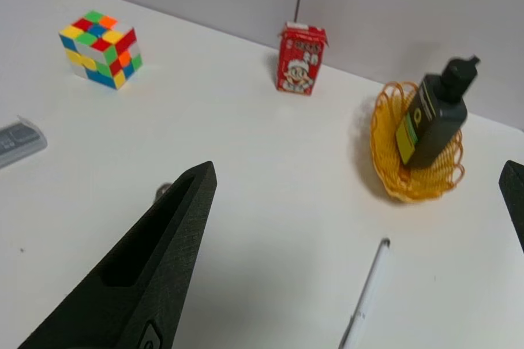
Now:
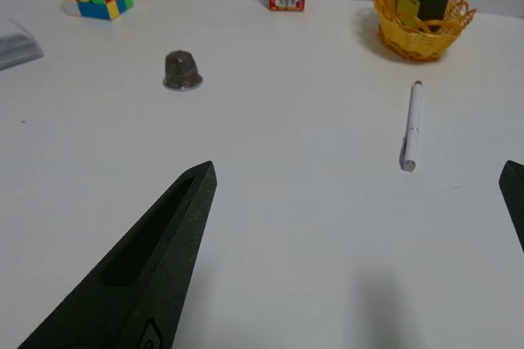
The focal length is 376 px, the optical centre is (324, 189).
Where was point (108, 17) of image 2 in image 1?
[113, 86]
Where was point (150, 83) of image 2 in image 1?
[141, 203]
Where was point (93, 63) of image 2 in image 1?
[92, 161]
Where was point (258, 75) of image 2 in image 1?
[244, 202]
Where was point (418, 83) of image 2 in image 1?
[386, 243]
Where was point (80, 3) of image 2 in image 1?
[88, 70]
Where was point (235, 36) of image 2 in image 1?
[233, 132]
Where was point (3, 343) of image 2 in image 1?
out of view
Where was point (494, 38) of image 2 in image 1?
[486, 166]
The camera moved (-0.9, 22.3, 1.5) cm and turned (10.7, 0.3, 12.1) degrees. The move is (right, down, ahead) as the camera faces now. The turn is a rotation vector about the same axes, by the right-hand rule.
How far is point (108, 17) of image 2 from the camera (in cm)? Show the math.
In image 1: (113, 86)
Lens distortion: small
With the camera's turn undone = (113, 86) rotated by (-10.7, -0.3, -12.1) degrees = (106, 203)
Shift in y = 203 - 17 = 186 px
Pixels from centre = 203 - 189 = 14 px
Depth = (focal length * move down - pixels from centre * move ahead) / shift = (376 * 22.3 - 14 * 1.5) / 186 = (8384.8 - 21) / 186 = 8363.8 / 186 = 45.0 cm
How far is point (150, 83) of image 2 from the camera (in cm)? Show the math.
In image 1: (141, 203)
Lens distortion: small
With the camera's turn undone = (141, 203) rotated by (-10.7, -0.3, -12.1) degrees = (147, 315)
Shift in y = 315 - 83 = 232 px
Pixels from centre = 315 - 189 = 126 px
Depth = (focal length * move down - pixels from centre * move ahead) / shift = (376 * 22.3 - 126 * 1.5) / 232 = (8384.8 - 189) / 232 = 8195.8 / 232 = 35.3 cm
